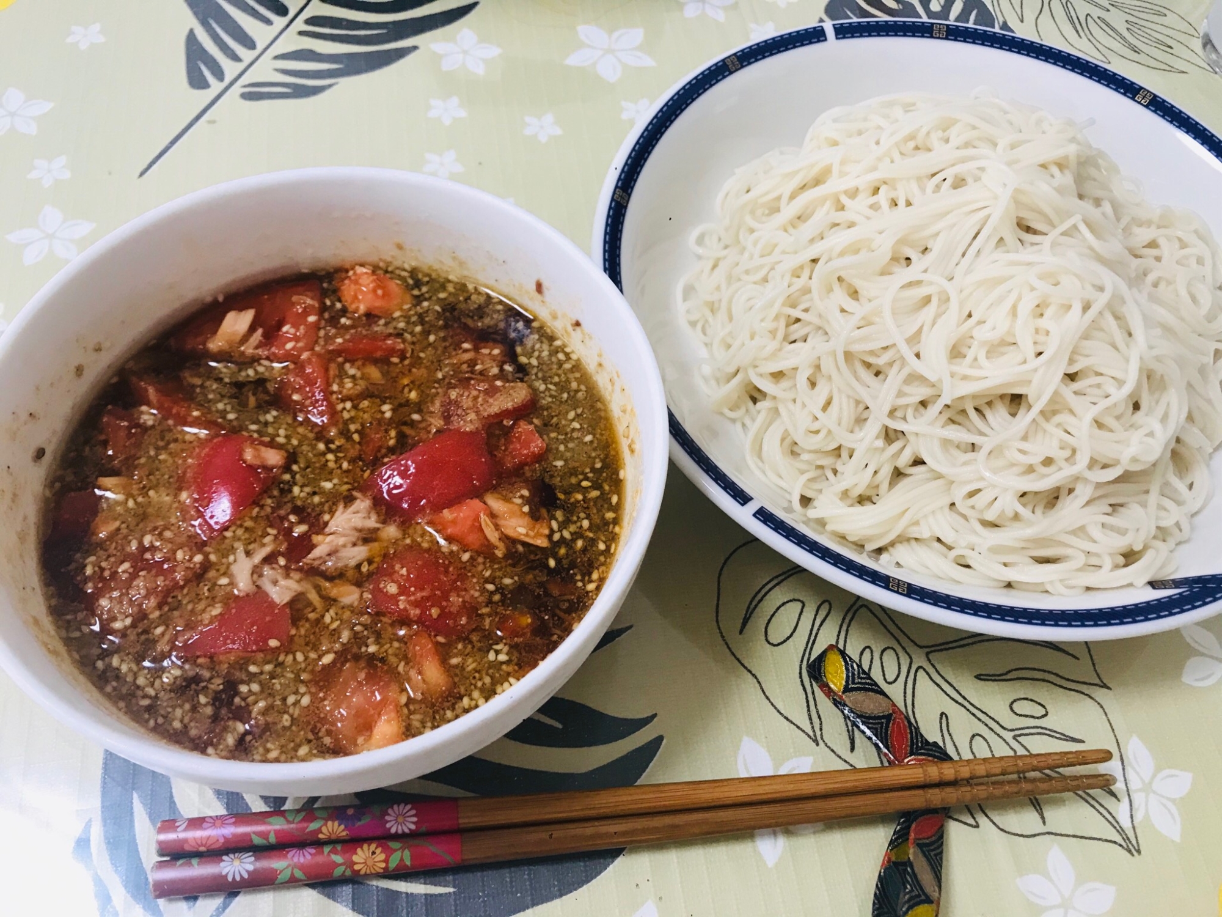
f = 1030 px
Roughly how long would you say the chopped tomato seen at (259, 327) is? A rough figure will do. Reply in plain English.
It measures roughly 4 cm.
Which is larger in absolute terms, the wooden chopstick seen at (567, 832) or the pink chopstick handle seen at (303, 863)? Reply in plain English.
my pick is the wooden chopstick
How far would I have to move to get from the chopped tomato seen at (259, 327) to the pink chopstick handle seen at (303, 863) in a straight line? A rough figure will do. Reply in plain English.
Just about 13 cm.
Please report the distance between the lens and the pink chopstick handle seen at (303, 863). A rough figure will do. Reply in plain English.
Depth: 23 cm.
